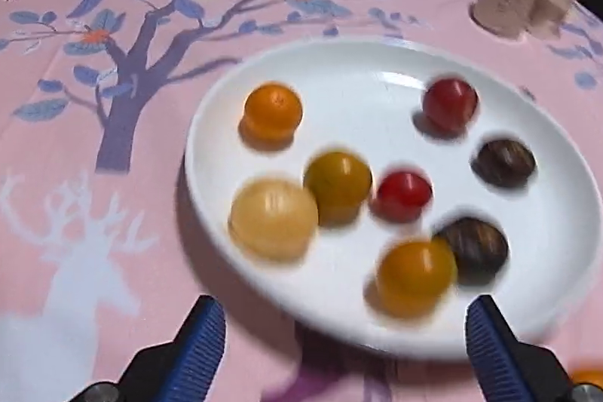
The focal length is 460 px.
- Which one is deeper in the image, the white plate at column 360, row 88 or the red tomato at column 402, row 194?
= white plate
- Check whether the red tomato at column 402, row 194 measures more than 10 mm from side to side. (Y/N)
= Y
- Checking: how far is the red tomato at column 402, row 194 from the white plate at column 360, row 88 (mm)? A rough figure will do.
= 125
